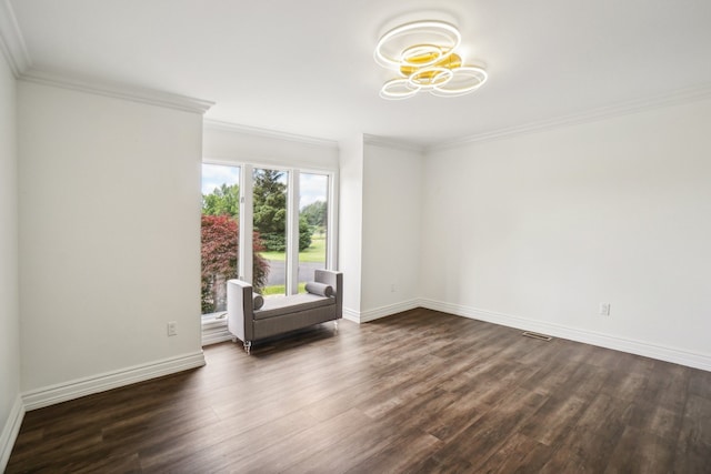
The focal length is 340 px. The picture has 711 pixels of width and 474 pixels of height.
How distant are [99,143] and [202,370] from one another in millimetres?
2142

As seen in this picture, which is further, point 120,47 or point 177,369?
point 177,369

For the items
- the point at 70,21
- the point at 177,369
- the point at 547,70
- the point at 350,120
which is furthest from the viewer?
the point at 350,120

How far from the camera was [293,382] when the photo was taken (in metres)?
2.94

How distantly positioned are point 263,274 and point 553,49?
12.3 feet

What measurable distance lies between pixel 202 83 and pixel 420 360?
320 centimetres

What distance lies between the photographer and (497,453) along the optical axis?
205cm

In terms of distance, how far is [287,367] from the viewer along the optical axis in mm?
3227

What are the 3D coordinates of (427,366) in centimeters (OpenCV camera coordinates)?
(68, 123, 326)

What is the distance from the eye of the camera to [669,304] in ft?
11.0

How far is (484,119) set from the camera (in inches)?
155

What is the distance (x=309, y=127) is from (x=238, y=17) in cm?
223

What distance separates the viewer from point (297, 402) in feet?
8.59

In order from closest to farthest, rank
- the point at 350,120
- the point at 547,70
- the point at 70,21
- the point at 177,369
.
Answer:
the point at 70,21 → the point at 547,70 → the point at 177,369 → the point at 350,120

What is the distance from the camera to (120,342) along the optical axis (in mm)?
2900

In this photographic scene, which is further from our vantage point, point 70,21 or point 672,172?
point 672,172

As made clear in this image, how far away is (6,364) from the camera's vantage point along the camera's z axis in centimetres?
214

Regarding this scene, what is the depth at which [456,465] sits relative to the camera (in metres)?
1.94

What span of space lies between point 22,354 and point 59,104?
1884mm

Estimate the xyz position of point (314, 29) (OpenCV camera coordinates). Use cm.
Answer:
(-25, -126, 209)

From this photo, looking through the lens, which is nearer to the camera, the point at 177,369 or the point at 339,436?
the point at 339,436

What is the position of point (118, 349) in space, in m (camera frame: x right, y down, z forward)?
(-1.99, 0.94, 2.89)

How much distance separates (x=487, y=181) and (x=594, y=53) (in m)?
2.39
